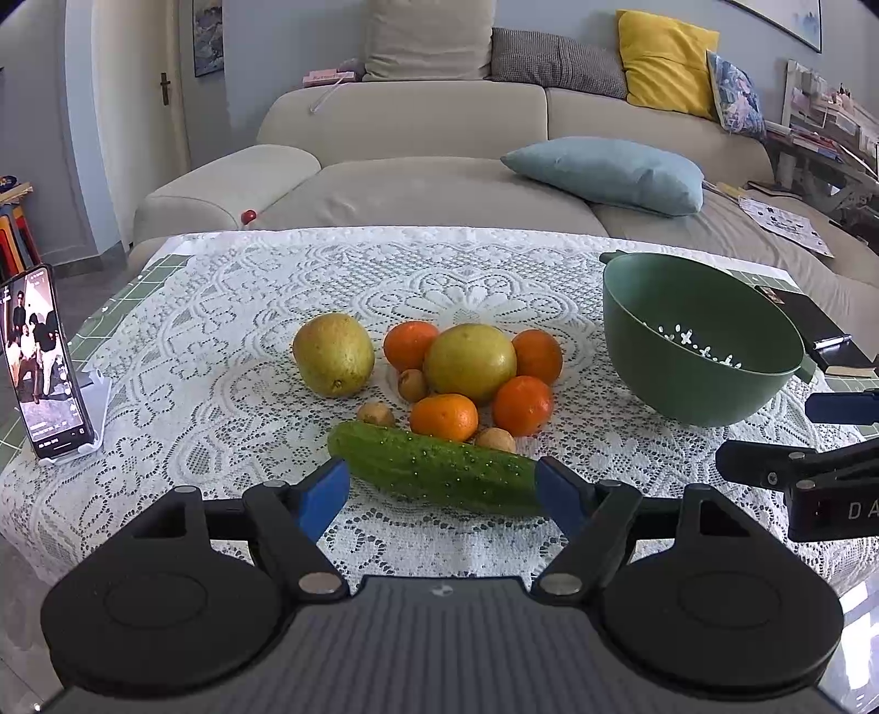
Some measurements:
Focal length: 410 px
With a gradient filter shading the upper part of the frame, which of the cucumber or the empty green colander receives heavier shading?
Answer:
the empty green colander
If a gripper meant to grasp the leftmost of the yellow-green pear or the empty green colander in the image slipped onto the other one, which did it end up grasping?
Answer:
the empty green colander
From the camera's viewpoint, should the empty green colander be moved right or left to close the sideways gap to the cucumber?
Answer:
left
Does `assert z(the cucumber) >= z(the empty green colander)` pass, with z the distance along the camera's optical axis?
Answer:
no
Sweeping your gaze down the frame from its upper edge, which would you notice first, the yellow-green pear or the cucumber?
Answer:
the yellow-green pear
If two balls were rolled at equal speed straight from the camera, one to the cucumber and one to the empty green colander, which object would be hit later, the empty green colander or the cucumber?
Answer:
the empty green colander
